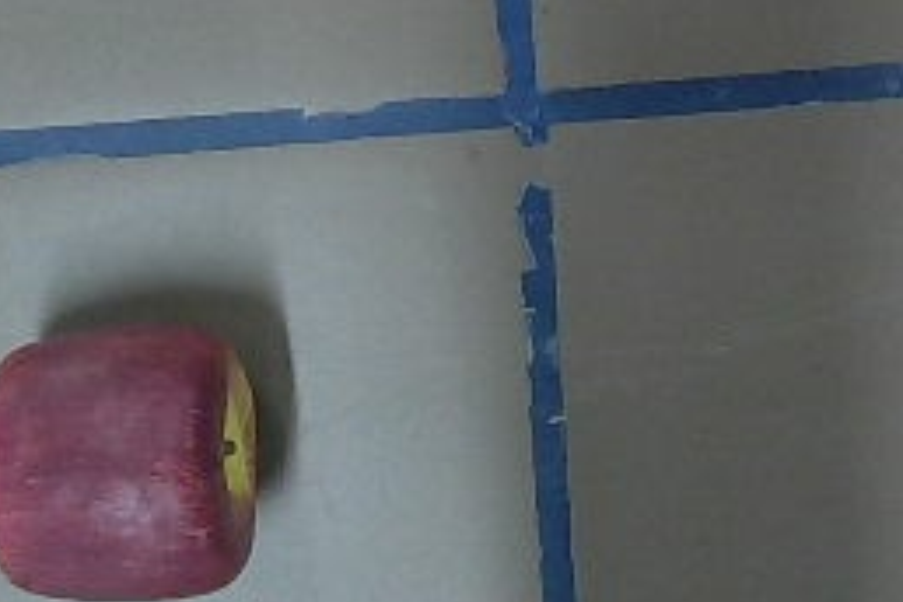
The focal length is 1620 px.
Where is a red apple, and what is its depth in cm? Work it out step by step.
Position in the image: (113, 467)
Edge pixels: (119, 327), (119, 600)
Size in the image = 600 - 327 = 273 px
Real size ~ 7.2 cm
Distance from the camera = focal length * real size / size in the image = 1620 * 7.2 / 273 = 42.7 cm
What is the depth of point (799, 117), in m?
0.46
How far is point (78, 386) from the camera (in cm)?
41.9
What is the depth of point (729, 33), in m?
0.46
